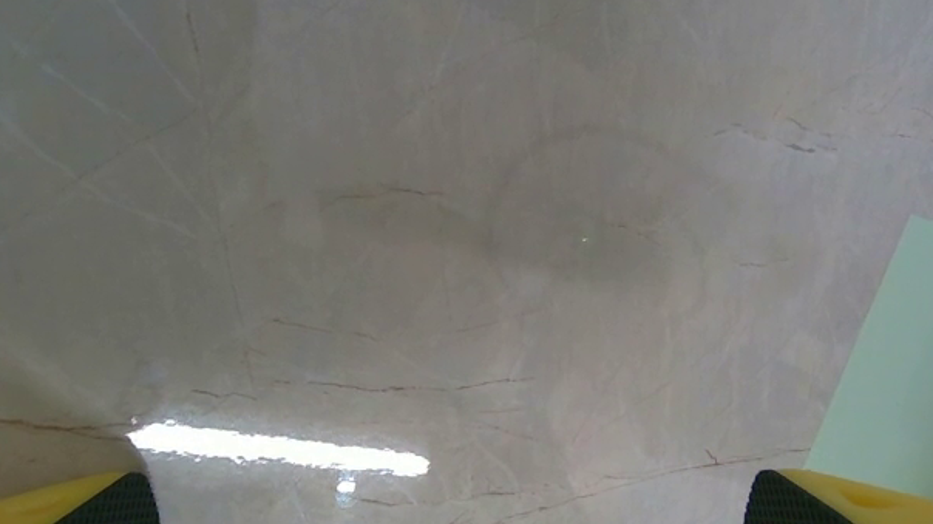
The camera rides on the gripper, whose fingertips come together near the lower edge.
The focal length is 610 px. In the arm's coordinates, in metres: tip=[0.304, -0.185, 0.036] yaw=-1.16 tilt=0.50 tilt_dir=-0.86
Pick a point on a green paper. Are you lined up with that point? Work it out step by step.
Green paper: pixel (879, 436)
Spot straight below the gripper: (396, 437)
Error right in the picture ~ 0.161 m
Error up in the picture ~ -0.047 m
Picture right, in the arm's axes = (cos(yaw), sin(yaw)) = (cos(-1.16), sin(-1.16)) = (0.399, -0.917)
Picture up, in the arm's axes = (-sin(yaw), cos(yaw)) = (0.917, 0.399)
Move = error right * picture right + error up * picture up = 0.161 * (0.399, -0.917) + (-0.047) * (0.917, 0.399) = (0.021, -0.166) m
New position = tip + move = (0.304, -0.185) + (0.021, -0.166) = (0.325, -0.351) m
Distance to move = sqrt(0.021**2 + (-0.166)**2) = 0.167 m
Lined up (within 0.02 m)? 0.167 >= 0.02, so no
